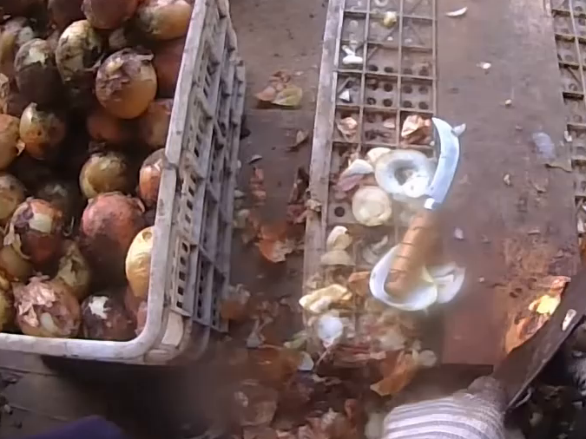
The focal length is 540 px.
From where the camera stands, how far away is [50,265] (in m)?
0.645

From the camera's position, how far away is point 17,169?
0.648m

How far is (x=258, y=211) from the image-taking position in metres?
0.799

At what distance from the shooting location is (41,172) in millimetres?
681

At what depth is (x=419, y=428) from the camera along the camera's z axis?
0.308 metres

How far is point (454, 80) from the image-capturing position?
0.524 metres

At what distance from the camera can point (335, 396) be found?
66.8 centimetres
